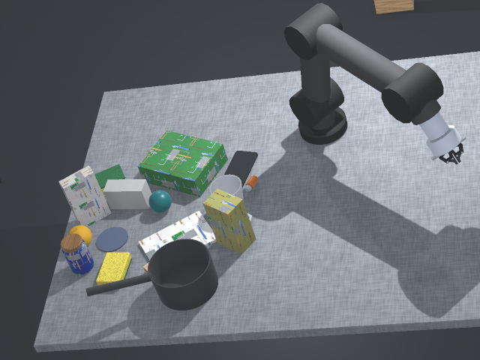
Does the spot at (163,289) appear closer to the camera than the spot at (96,131) in this picture? True or false? -> True.
Along the viewing direction, how far away is the coaster at (112,239) (metres)? -> 3.66m.
Estimate depth: the box at (85,196). (in metres) -> 3.66m.
Estimate the distance from the camera to the jar at (76,254). (in metres) -> 3.53m.
